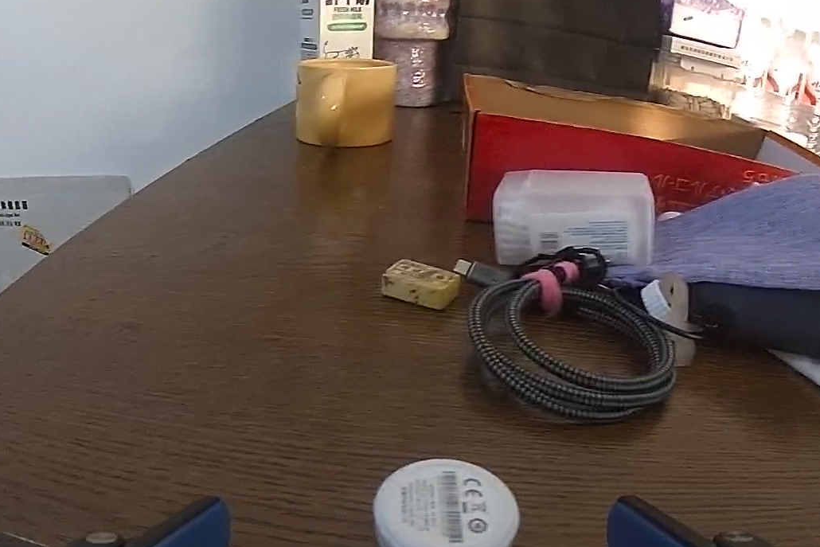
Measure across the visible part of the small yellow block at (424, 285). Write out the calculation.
Real size ≈ 3.6 cm
Endpoints: (383, 274), (458, 295)
Size in pixels = √((458 - 383)² + (295 - 274)²) = 78 px
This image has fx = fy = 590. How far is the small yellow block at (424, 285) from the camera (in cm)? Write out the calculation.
Distance from the camera = focal length × real size / size in pixels = 590 × 3.6 / 78 = 27.2 cm
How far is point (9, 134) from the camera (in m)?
0.911
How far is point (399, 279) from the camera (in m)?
0.272
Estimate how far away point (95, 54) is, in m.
0.825
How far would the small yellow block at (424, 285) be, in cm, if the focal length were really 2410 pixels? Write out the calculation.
Distance from the camera = focal length × real size / size in pixels = 2410 × 3.6 / 78 = 111.2 cm
